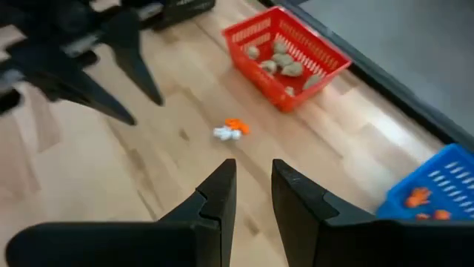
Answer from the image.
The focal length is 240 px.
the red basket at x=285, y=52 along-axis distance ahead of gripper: 31.1 cm
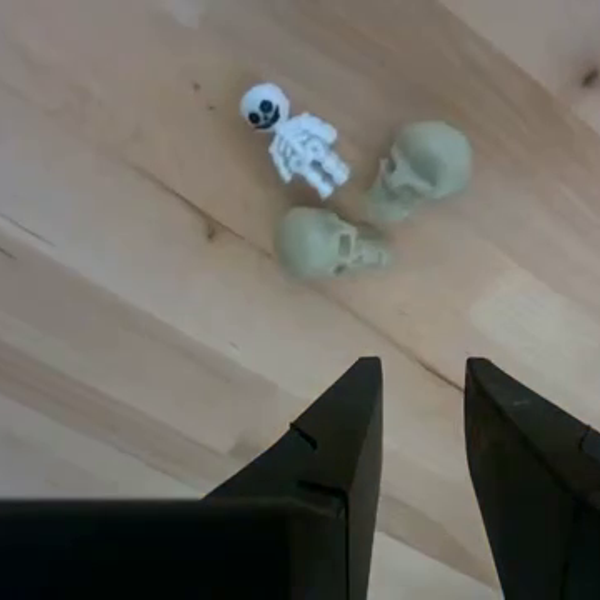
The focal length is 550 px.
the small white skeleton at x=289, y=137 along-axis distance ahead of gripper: 5.6 cm
